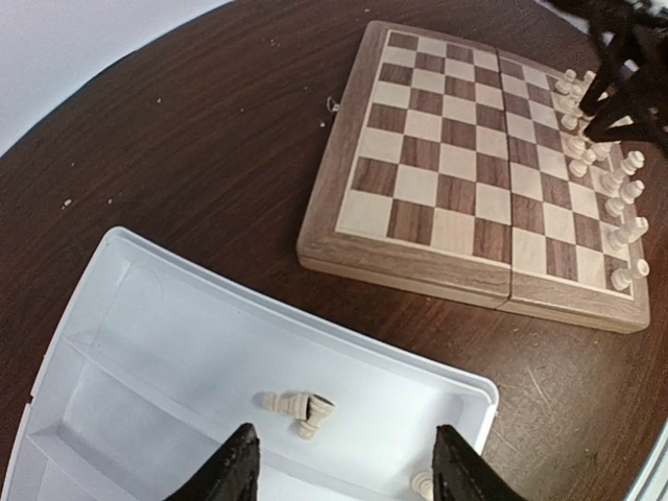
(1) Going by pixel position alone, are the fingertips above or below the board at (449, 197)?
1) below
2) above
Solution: 1)
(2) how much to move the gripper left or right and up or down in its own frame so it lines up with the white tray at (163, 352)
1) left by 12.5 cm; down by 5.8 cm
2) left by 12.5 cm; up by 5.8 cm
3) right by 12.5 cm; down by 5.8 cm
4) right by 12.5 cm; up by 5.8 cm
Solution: 1)
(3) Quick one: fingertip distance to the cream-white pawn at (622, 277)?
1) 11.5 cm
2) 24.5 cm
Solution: 2)
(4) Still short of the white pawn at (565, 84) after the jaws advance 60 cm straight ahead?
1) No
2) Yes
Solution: 1)
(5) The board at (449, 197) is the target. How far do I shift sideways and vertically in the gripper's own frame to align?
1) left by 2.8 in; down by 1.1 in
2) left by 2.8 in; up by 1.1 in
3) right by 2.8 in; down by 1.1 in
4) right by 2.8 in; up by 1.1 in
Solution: 4)
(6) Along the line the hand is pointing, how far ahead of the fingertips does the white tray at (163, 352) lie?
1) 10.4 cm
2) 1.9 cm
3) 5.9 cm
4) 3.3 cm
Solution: 1)
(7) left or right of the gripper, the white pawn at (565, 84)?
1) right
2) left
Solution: 1)
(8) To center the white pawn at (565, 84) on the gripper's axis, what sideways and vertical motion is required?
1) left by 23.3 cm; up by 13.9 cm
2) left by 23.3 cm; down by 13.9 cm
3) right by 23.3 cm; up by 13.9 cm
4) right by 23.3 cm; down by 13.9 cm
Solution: 3)
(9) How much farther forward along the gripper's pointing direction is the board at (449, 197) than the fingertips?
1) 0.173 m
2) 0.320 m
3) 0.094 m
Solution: 1)
